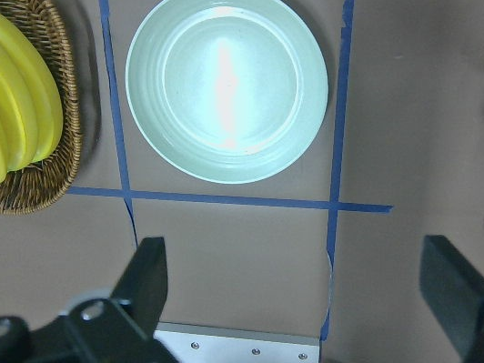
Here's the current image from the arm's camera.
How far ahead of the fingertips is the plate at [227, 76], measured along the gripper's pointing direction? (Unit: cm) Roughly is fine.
approximately 28 centimetres
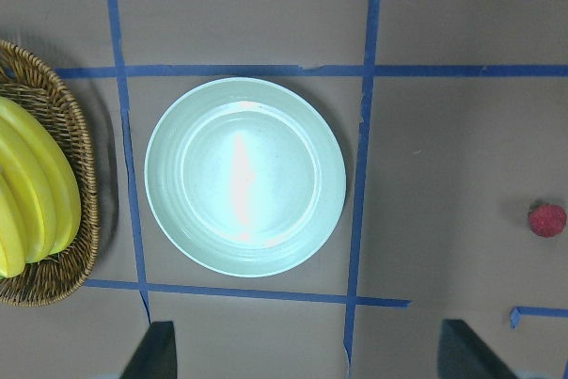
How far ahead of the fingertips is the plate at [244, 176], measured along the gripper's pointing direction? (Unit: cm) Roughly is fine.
approximately 29 centimetres
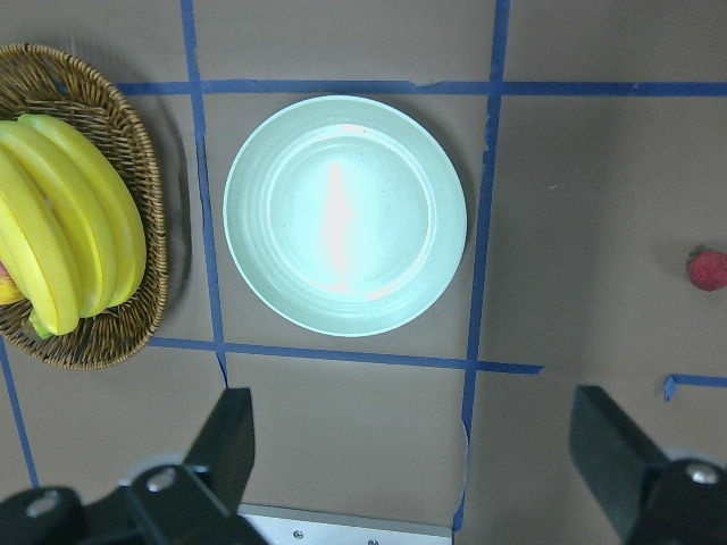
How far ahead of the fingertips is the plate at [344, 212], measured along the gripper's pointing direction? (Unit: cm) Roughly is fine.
approximately 29 centimetres
